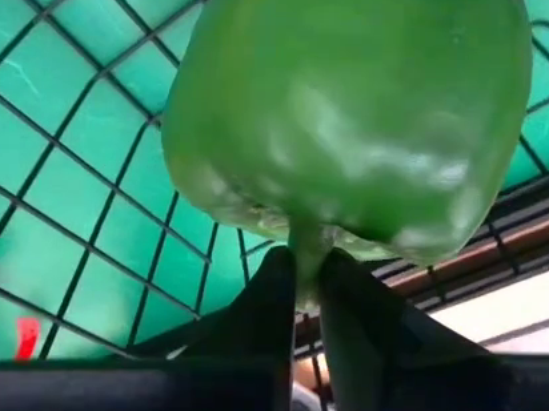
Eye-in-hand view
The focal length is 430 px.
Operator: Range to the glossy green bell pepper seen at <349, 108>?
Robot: 3.3 in
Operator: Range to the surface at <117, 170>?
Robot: 8.5 in
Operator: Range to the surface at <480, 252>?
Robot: 11.2 in
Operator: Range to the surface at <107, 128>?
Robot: 7.9 in
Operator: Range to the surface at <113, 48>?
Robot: 6.9 in
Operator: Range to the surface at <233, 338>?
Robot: 2.5 in
